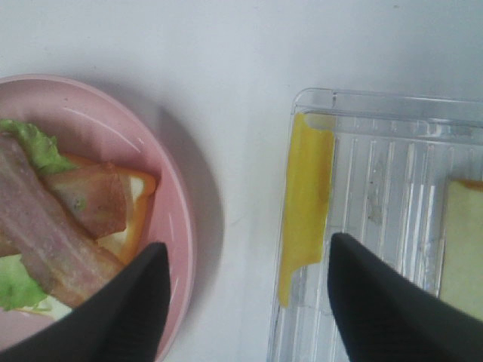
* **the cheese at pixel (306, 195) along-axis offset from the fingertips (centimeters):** 9.4
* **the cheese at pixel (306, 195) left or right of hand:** right
